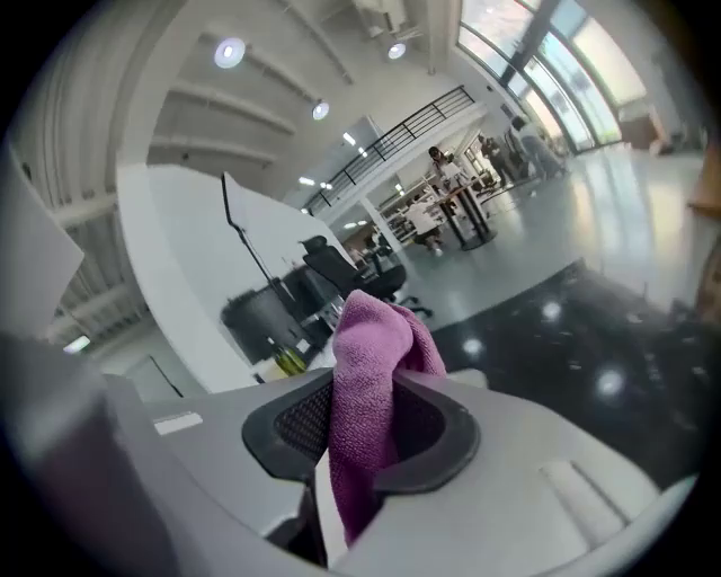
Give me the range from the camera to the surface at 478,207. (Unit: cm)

Roughly 197.1 centimeters

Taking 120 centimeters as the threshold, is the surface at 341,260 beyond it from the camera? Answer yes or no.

Yes

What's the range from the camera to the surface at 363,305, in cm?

Roughly 10.6 centimeters

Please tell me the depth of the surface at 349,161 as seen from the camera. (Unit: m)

Roughly 4.876 meters

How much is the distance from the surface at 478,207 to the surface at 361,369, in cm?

Roughly 270.7 centimeters

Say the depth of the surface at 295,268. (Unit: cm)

Roughly 189.0 centimeters

